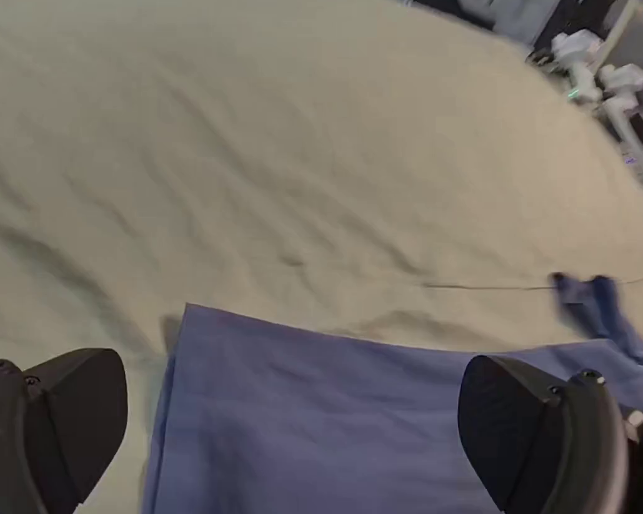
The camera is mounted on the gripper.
Measured from the camera, the closer of point <267, 342> and point <145, 438> is point <145, 438>.
The depth of point <578, 200> is 40.2 centimeters.
Going straight from point <578, 200> to point <267, 342> covers 45.4 centimeters.
The depth of point <450, 22> is 72.4 centimeters.
Relative to the camera, point <49, 343> sits at a depth of 14.5 centimeters.
The distance separating point <229, 31> and point <370, 323> is roughly 37.5 centimeters.
The distance of point <145, 438> from point <49, 343> is about 6.9 centimeters.
